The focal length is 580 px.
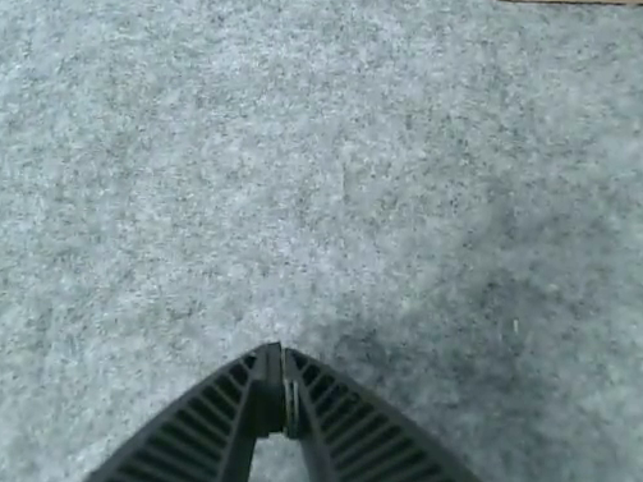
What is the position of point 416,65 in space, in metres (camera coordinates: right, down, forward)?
(0.034, -0.063, 0.210)

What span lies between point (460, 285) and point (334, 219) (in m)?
0.045

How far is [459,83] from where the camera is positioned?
0.206 meters

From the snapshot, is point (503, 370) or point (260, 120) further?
point (260, 120)

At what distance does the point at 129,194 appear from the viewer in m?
0.193

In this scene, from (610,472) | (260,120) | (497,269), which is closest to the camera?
(610,472)

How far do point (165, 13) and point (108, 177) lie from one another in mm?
73

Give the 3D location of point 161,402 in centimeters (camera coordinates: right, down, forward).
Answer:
(-4.6, 4.7, 16.5)

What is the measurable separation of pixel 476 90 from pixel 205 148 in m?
0.096

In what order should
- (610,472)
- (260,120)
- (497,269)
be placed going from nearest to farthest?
1. (610,472)
2. (497,269)
3. (260,120)

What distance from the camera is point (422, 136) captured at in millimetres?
197

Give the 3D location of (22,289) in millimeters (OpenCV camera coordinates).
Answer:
(-94, 15, 181)

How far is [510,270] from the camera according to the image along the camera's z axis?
176 mm

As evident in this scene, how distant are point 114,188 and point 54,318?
4.7 cm

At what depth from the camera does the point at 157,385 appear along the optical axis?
0.166m

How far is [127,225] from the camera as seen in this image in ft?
0.619

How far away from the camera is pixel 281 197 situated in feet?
0.625

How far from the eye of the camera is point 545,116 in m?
0.198

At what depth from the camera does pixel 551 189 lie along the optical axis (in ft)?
0.612

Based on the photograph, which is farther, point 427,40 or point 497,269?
point 427,40

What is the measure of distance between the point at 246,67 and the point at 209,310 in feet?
0.305

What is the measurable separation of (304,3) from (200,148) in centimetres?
7.4

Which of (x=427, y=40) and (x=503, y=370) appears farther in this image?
(x=427, y=40)
